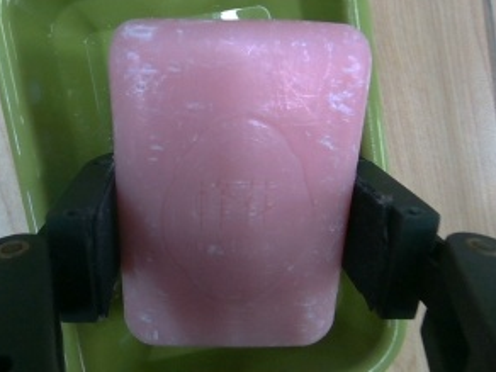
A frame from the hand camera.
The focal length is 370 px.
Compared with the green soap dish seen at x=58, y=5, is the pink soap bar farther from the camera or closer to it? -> closer
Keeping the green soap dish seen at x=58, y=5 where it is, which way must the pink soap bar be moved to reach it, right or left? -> left
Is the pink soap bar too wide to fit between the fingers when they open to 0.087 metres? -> Nope
